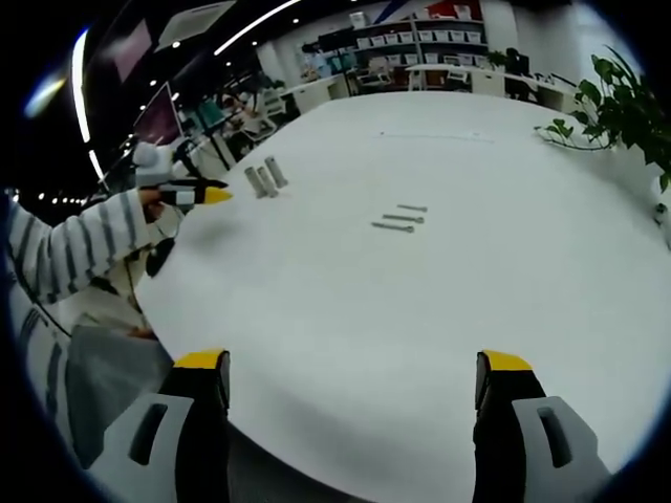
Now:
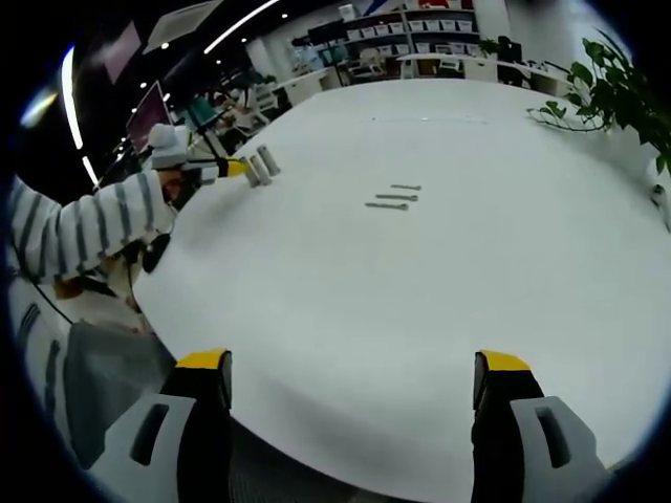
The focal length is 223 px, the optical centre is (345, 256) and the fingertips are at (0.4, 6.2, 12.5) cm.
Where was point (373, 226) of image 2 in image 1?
[378, 245]
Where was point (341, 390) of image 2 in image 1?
[341, 399]
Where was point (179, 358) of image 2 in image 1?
[178, 359]
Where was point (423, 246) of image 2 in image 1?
[427, 269]
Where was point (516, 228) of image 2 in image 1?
[518, 252]
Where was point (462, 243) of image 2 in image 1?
[466, 266]
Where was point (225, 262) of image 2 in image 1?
[230, 273]
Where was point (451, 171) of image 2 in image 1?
[457, 191]
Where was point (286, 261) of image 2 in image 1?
[291, 277]
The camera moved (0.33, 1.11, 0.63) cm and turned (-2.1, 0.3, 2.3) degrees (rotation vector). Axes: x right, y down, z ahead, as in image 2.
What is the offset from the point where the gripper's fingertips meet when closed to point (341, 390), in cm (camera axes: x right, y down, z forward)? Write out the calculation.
Same point in image 1: (341, 399)
Lens distortion: too large to triangulate
Depth ≈ 15.1 cm
Right of the camera ≈ -0.4 cm
Down from the camera ≈ 10.4 cm
From the fingertips = (right, down, depth) - fingertips = (-0.4, 10.4, 15.1) - (0.4, 6.2, 12.5) = (-0.8, 4.2, 2.6) cm
Is that point where the fingertips would close? no
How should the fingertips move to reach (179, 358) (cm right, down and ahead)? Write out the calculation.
Same point in image 1: (178, 359)
Lens distortion: too large to triangulate
Depth ≈ 20.7 cm
Right of the camera ≈ -21.6 cm
Down from the camera ≈ 13.4 cm
From the fingertips = (right, down, depth) - fingertips = (-21.6, 13.4, 20.7) - (0.4, 6.2, 12.5) = (-22.0, 7.2, 8.2) cm
Is that point where the fingertips would close? no
